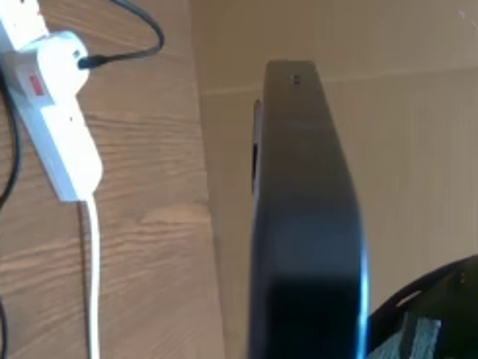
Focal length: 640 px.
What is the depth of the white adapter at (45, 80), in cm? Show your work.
Physical span: about 6.0 cm
Endpoints: (12, 96), (78, 66)
Span in the image = sqrt((78 - 12)^2 + (96 - 66)^2) = 72 px
Distance = focal length * physical span / span in the image = 640 * 6.0 / 72 = 53.3 cm
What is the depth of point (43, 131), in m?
0.557
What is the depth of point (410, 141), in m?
0.916
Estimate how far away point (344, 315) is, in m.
0.054
